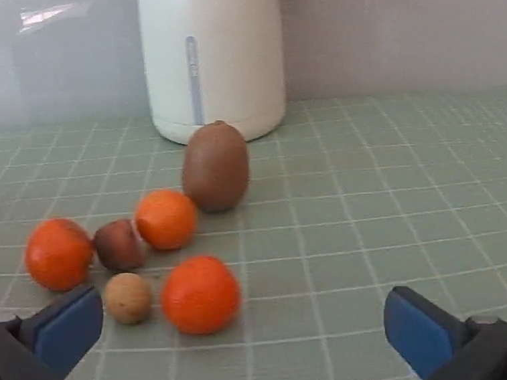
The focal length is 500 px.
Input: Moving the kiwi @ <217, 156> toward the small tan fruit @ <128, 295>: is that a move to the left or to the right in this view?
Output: Left.
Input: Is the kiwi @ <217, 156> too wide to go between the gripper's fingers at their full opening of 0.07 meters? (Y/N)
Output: N.
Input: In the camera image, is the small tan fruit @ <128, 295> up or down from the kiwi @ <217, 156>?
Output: Down.
